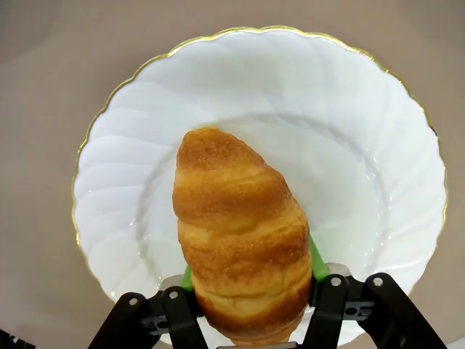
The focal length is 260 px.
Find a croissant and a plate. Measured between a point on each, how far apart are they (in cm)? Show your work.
Croissant: pixel (243, 225), depth ≈ 10.1 cm
Plate: pixel (328, 116), depth ≈ 11.3 cm
Gap in the image plane ≈ 6.1 cm
Depth gap = 11.3 - 10.1 = 1.2 cm
Straight-line distance = √(gap in the image plane² + depth gap²) = √(6.1² + 1.2²) = 6.2 cm
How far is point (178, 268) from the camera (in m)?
0.152
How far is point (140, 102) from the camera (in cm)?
11.1
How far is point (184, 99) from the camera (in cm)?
11.2
